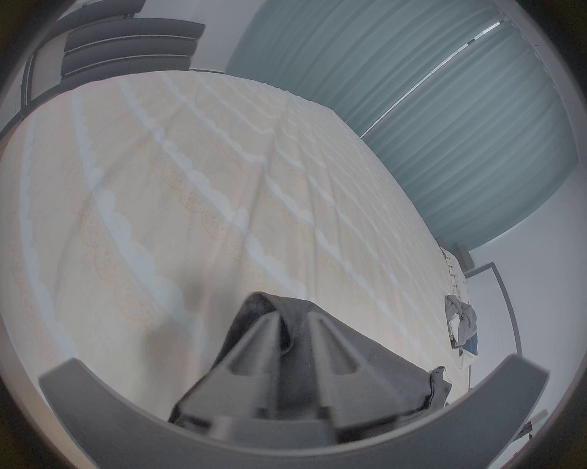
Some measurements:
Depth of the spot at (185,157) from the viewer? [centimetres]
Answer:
about 12.7 cm
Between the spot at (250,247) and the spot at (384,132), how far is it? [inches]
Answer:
about 59.9 in
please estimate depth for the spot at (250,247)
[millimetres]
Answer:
about 125 mm
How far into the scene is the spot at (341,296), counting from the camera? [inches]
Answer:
about 6.3 in
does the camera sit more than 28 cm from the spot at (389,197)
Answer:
yes
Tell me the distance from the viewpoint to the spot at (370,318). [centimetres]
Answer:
about 17.0 cm
